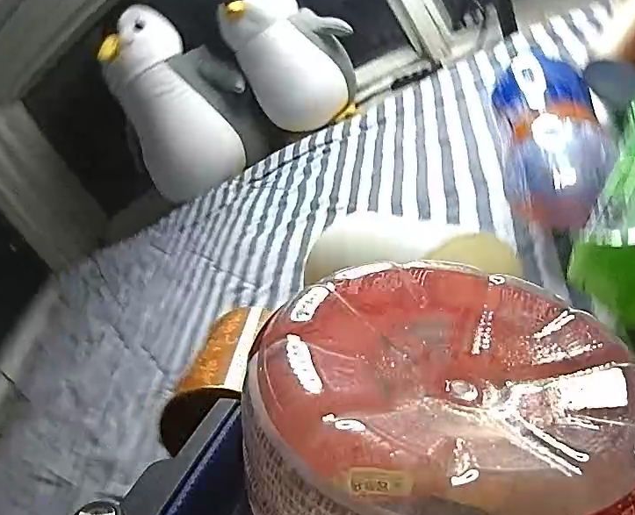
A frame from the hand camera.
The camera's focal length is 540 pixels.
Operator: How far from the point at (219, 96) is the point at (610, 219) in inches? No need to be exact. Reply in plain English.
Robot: About 23 inches.
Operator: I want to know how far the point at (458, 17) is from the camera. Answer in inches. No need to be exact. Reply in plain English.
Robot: About 25 inches from the camera.
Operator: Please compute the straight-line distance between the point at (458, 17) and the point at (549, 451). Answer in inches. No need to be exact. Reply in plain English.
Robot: I get 26 inches.
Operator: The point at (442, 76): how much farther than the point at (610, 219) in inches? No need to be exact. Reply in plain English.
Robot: Depth difference is 14 inches.
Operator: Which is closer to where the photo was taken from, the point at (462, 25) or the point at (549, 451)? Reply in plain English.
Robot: The point at (549, 451) sits closer.
